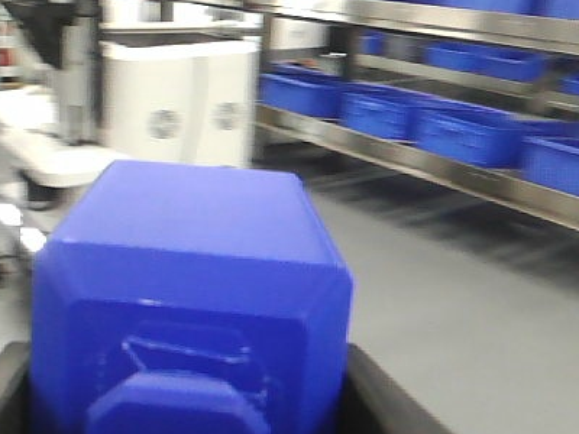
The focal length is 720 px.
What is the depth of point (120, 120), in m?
2.082
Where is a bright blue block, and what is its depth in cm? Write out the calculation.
Location: (193, 297)
Edges: (31, 346), (345, 370)
Apparent size = √((345 − 31)² + (370 − 346)²) = 315 px
True size ≈ 4.7 cm
Depth = focal length × true size ÷ apparent size = 720 × 4.7 ÷ 315 = 10.7 cm
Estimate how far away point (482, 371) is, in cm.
206.1
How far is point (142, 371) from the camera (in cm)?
10.1
